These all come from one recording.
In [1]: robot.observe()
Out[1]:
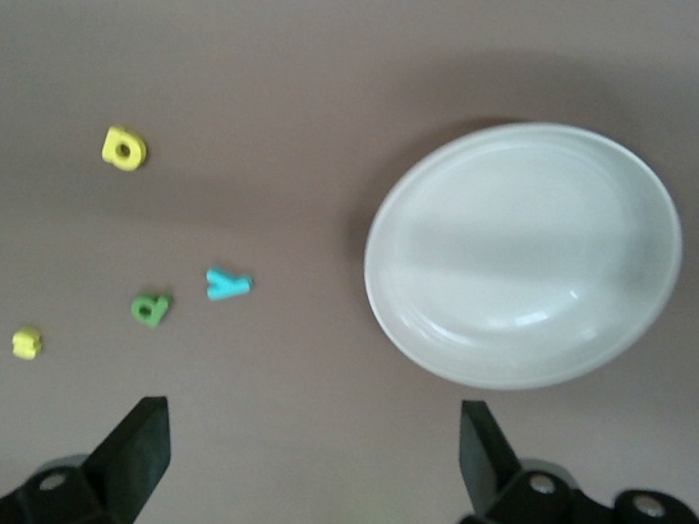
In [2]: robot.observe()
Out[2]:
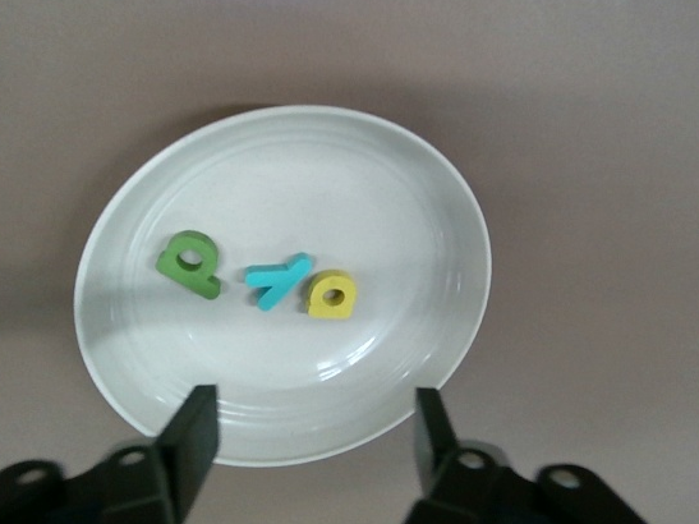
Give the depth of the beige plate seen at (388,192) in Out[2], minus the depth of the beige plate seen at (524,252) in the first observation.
-9.3 centimeters

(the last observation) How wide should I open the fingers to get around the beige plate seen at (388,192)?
19.3 centimeters

